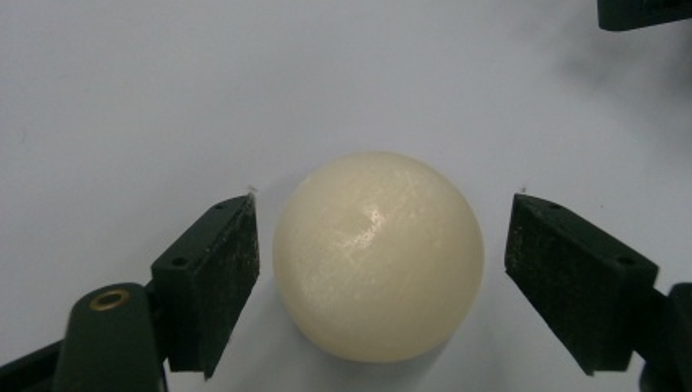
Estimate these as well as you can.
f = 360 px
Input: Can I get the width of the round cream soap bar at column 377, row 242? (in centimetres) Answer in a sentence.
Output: Side to side, the width of the round cream soap bar at column 377, row 242 is about 6.2 centimetres.
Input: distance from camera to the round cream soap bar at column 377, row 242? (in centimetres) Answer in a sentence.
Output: The camera is separated from the round cream soap bar at column 377, row 242 by 10.4 centimetres.
